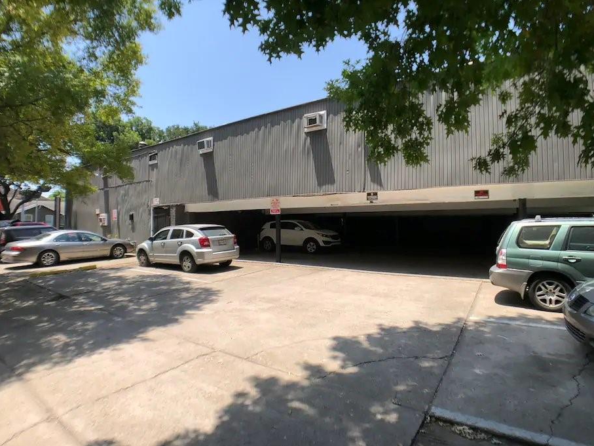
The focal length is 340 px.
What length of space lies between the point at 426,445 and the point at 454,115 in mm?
3111

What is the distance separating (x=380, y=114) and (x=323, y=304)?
426cm

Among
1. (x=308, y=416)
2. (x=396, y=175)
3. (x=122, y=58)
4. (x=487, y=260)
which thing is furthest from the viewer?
(x=487, y=260)

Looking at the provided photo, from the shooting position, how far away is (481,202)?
1102 centimetres

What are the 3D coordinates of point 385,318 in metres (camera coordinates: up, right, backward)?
(-1.65, 1.53, -5.88)

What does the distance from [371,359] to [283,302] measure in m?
3.15

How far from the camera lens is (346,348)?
14.9 ft

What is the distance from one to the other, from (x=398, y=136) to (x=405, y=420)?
9.95 feet

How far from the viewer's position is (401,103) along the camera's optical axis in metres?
3.66

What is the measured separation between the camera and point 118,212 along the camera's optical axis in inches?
795

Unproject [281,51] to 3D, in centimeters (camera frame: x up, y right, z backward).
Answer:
(161, -14, -319)

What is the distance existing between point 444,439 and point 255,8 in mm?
3818

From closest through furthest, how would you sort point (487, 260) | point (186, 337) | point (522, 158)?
point (522, 158)
point (186, 337)
point (487, 260)

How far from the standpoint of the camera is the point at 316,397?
3309 mm

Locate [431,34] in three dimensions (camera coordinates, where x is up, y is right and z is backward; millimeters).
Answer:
(1698, 1217, -3064)

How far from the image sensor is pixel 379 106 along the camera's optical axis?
11.9ft

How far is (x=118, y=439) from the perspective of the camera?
275 cm

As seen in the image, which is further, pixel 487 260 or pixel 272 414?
pixel 487 260

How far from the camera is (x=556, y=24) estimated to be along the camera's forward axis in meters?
2.92

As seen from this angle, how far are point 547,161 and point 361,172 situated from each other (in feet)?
16.5

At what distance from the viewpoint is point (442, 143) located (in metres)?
10.0

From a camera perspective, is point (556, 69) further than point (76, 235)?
No
